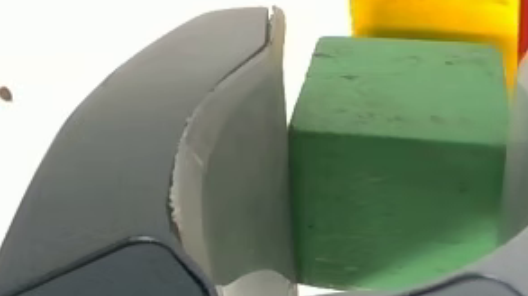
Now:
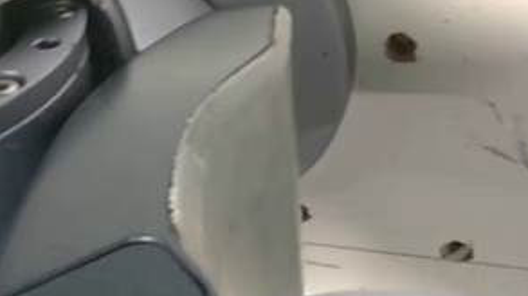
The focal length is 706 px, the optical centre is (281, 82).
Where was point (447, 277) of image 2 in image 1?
out of view
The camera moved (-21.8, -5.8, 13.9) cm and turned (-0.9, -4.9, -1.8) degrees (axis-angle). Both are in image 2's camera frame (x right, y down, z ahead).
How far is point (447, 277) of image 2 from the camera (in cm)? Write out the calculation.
Same point in image 1: out of view, so can't triangulate
Depth: about 22.6 cm
